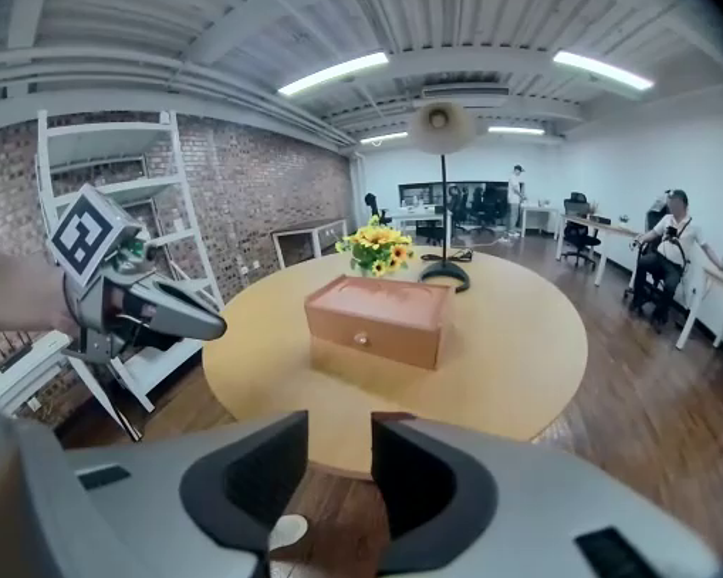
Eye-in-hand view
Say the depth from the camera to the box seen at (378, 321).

around 0.301 m

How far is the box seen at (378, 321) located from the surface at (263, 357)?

around 0.206 m

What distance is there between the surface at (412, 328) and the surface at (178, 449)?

around 0.267 m

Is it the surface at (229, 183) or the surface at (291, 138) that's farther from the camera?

the surface at (291, 138)

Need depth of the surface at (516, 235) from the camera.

around 4.168 m

